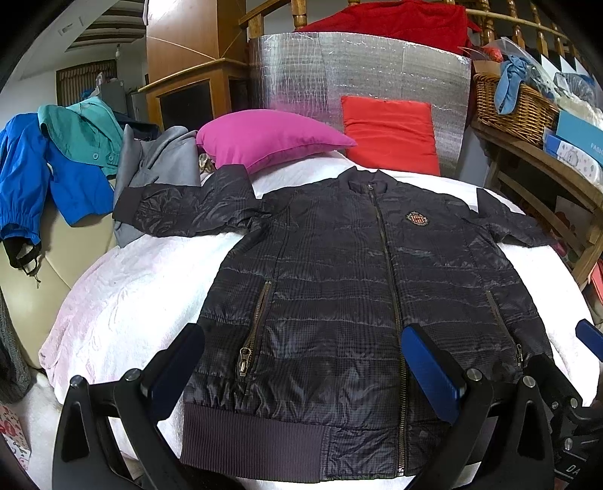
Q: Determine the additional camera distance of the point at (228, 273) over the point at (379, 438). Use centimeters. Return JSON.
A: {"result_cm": 15.5}
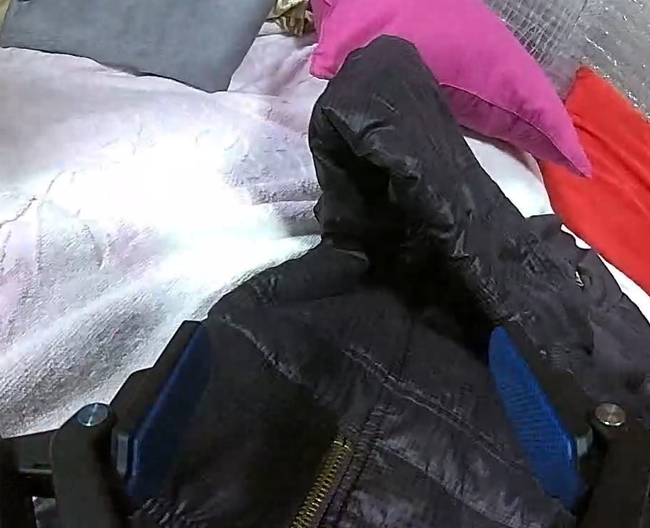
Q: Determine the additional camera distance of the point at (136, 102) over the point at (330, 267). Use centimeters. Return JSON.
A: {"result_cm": 9.8}
